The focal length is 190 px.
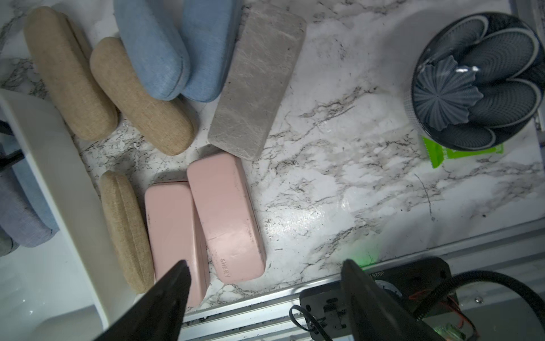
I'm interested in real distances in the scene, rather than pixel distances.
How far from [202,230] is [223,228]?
1.90 inches

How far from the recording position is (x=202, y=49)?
0.22 metres

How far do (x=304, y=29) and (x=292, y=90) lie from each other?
0.06 metres

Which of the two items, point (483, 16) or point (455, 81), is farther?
point (455, 81)

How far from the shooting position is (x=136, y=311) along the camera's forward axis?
65 millimetres

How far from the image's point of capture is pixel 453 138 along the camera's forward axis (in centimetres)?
20.1

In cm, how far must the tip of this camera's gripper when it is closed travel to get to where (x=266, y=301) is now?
24.4

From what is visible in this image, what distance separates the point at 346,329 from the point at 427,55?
0.33 m

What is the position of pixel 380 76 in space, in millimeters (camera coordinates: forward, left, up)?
(239, -143, 105)

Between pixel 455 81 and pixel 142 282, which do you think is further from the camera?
pixel 142 282

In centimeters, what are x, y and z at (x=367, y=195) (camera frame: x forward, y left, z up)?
(25.7, -13.6, -3.6)

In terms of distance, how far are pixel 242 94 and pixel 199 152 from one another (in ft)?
0.34

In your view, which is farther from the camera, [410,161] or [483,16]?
[410,161]

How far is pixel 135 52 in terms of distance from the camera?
206 mm

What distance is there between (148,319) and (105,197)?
0.798 ft

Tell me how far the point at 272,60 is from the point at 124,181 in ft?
0.77

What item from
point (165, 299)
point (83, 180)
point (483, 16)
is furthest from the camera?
point (83, 180)

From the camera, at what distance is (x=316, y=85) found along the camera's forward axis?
0.25 metres

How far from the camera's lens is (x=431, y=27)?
0.23m

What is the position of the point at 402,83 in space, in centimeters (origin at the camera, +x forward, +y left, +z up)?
(23.7, -17.0, 9.6)

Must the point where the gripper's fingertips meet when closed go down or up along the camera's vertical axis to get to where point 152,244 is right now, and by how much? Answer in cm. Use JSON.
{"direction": "down", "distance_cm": 4.9}

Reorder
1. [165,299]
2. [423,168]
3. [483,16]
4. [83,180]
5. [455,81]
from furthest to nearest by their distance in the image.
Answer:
[83,180], [423,168], [455,81], [483,16], [165,299]

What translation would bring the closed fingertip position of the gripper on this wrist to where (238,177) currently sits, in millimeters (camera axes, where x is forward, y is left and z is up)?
(146, 36, 38)

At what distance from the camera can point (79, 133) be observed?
255mm

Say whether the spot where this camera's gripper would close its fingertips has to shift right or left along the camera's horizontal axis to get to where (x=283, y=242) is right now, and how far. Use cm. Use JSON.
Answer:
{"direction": "right", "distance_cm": 2.4}

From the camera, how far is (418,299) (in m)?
0.26

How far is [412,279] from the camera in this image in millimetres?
256
